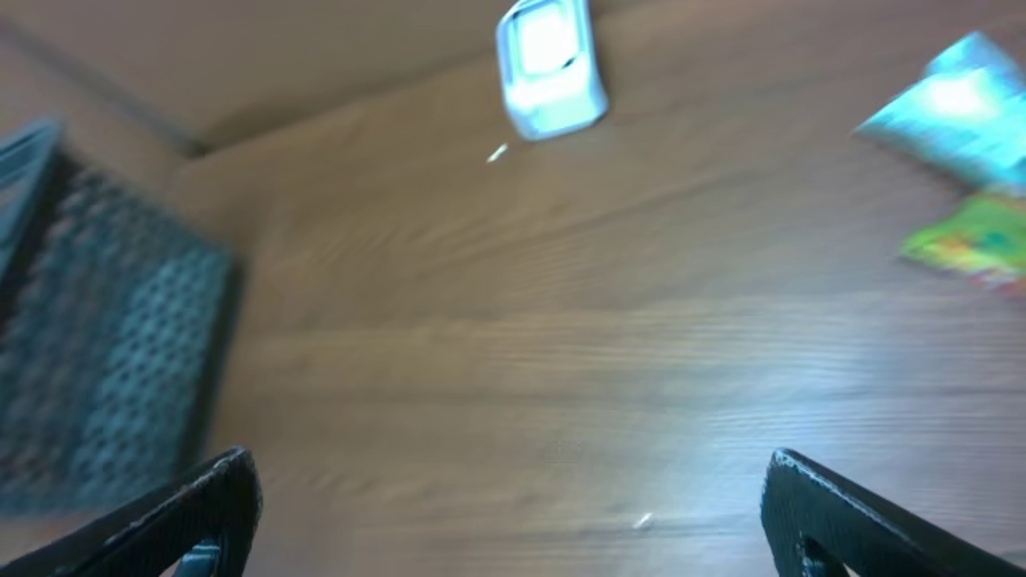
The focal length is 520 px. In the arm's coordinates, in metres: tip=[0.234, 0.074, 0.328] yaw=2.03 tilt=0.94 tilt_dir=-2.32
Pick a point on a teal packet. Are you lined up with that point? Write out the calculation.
Teal packet: pixel (953, 121)
Spot straight below the gripper: (717, 510)
Gap right in the image ≈ 0.197 m
Gap up in the image ≈ 0.247 m
Image right, in the arm's axes = (cos(yaw), sin(yaw)) = (cos(2.03), sin(2.03)) = (-0.443, 0.896)
Image up, in the arm's axes = (-sin(yaw), cos(yaw)) = (-0.896, -0.443)
Move = gap right * image right + gap up * image up = 0.197 * (-0.443, 0.896) + 0.247 * (-0.896, -0.443) = (-0.309, 0.067) m
Goal = tip + move = (0.234, 0.074) + (-0.309, 0.067) = (-0.075, 0.141) m
Distance to move = sqrt((-0.309)^2 + 0.067^2) = 0.316 m
Lined up (within 0.02 m)? 0.316 >= 0.02, so no
